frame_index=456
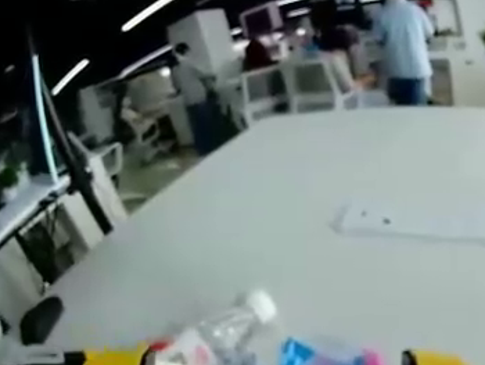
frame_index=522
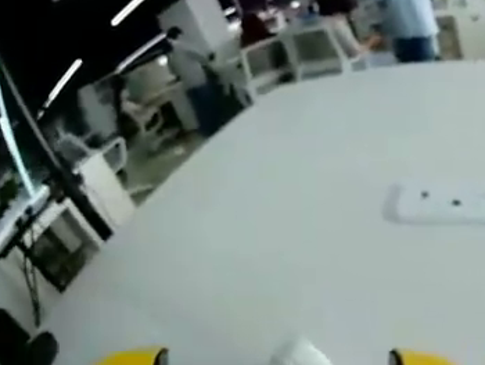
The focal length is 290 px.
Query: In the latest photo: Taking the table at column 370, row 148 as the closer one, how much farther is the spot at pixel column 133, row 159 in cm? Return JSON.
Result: {"answer_cm": 371.7}
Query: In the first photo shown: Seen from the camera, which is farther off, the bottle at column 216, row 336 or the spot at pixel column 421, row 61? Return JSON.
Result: {"answer": "spot at pixel column 421, row 61"}
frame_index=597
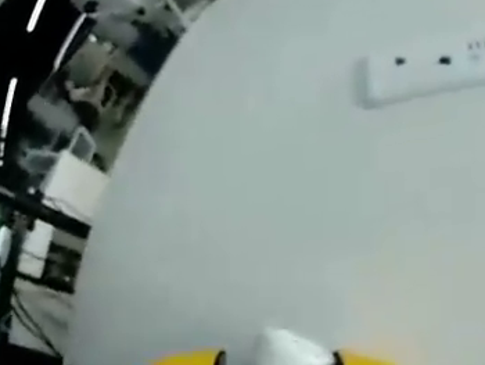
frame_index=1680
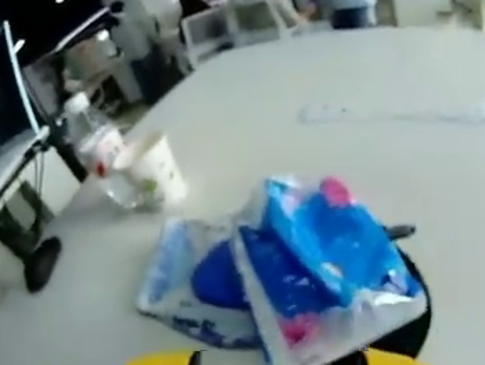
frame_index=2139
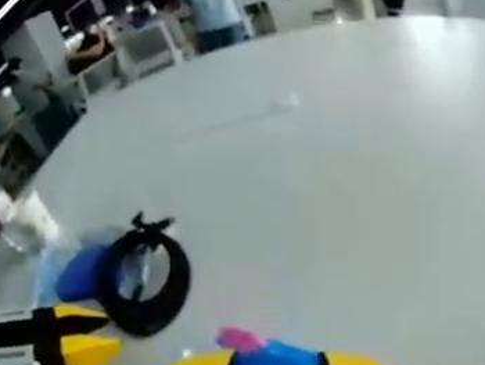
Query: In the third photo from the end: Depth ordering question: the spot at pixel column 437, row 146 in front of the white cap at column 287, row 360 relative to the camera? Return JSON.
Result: {"answer": false}
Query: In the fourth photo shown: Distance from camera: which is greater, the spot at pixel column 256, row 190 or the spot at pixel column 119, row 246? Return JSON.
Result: {"answer": "spot at pixel column 119, row 246"}
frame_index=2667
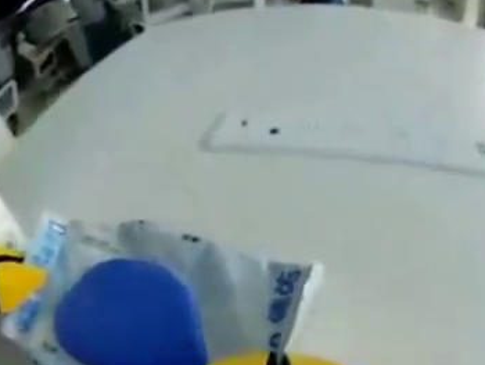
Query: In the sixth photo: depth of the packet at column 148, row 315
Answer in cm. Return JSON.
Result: {"answer_cm": 14.1}
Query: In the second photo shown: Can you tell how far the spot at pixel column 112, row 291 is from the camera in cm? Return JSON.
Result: {"answer_cm": 33.9}
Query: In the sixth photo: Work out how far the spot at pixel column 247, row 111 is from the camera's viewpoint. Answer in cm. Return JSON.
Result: {"answer_cm": 29.8}
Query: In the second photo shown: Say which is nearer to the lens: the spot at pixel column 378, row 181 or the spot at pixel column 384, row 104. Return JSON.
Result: {"answer": "spot at pixel column 378, row 181"}
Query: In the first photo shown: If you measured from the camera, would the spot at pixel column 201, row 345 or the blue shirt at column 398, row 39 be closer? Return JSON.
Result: {"answer": "spot at pixel column 201, row 345"}
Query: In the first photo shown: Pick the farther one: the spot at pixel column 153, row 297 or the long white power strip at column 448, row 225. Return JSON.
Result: {"answer": "spot at pixel column 153, row 297"}
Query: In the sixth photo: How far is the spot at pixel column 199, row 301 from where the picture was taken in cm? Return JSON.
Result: {"answer_cm": 14.5}
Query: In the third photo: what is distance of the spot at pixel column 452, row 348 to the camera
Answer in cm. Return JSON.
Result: {"answer_cm": 8.4}
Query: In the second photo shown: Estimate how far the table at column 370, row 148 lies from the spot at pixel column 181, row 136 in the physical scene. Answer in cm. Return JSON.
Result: {"answer_cm": 406.7}
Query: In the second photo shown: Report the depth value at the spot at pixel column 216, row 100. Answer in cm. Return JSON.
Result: {"answer_cm": 344.5}
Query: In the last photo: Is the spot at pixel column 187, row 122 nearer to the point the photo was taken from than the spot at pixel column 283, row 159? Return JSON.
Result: {"answer": false}
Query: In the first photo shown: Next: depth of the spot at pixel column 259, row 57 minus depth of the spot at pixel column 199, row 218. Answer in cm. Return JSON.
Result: {"answer_cm": 196.1}
